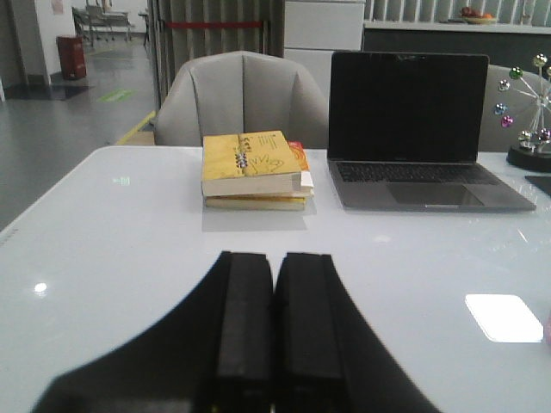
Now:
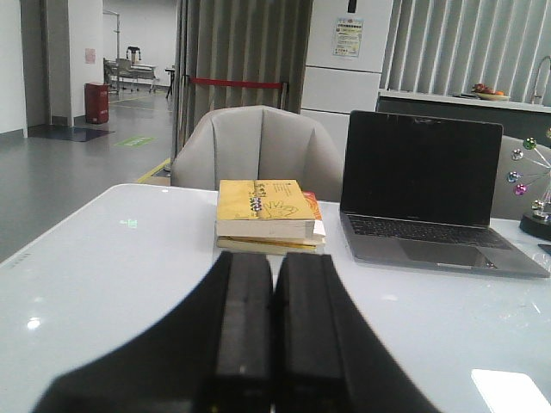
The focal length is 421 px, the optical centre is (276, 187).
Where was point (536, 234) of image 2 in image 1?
[523, 166]
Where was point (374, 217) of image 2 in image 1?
[362, 162]
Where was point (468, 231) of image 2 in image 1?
[456, 168]
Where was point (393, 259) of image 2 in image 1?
[382, 204]
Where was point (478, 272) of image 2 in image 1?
[465, 210]
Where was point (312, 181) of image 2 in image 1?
[298, 127]
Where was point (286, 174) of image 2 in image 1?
[271, 122]
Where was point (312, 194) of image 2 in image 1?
[299, 144]
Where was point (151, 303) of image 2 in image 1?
[145, 270]
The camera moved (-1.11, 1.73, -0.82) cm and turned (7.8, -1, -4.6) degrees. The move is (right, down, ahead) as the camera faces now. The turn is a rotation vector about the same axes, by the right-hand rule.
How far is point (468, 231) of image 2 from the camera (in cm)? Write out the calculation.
Match in image 1: (456, 168)
Lens distortion: small
Corrected for the turn = (456, 168) rotated by (-7.8, 1, 4.6) degrees = (464, 240)
Disparity in y = 240 − 231 = 9 px, too small to triangulate
Depth by eye ≈ 80.7 cm
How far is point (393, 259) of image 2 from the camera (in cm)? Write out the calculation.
Match in image 1: (382, 204)
Lens distortion: small
Corrected for the turn = (382, 204) rotated by (-7.8, 1, 4.6) degrees = (388, 271)
Disparity in y = 271 − 259 = 12 px
Pixels from centre = 271 − 187 = 84 px
Depth = (focal length × move down − pixels from centre × move ahead) / disparity = (421 × 1.73 − 84 × (-0.82)) / 12 = (728.33 − (-68.88)) / 12 = 797.21 / 12 = 66.4 cm
